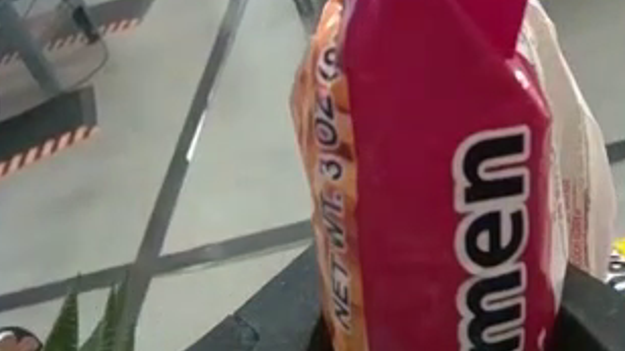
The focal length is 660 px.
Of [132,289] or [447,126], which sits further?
[132,289]

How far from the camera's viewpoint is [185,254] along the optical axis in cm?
180.7

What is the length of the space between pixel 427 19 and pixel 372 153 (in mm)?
14

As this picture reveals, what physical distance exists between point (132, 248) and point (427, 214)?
1.92 metres

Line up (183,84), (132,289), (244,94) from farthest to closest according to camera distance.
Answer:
(183,84) → (244,94) → (132,289)

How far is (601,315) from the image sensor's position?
7.3 cm

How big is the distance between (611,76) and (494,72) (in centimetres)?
190.3

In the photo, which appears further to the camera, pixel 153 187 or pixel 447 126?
pixel 153 187

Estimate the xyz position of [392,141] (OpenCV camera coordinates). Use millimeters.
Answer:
(8, -3, 64)

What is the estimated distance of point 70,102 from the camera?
9.479 feet

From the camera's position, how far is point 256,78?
8.091 ft

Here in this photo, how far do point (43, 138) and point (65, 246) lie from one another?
0.82 meters

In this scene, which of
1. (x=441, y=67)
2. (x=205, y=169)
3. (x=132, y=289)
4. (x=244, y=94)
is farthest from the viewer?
(x=244, y=94)

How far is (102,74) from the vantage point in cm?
302.1

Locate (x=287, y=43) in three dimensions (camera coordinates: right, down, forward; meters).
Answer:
(-0.096, -0.527, 2.620)

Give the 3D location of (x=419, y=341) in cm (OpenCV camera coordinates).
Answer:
(1.2, 1.8, 7.1)

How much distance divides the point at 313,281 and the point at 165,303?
1.66 meters

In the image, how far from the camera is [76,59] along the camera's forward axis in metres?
3.28

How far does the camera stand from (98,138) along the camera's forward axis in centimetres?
253.3

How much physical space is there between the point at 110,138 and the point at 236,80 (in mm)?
512

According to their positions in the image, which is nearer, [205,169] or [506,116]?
[506,116]

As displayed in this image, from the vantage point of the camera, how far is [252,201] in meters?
1.88

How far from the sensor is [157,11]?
346.2 centimetres
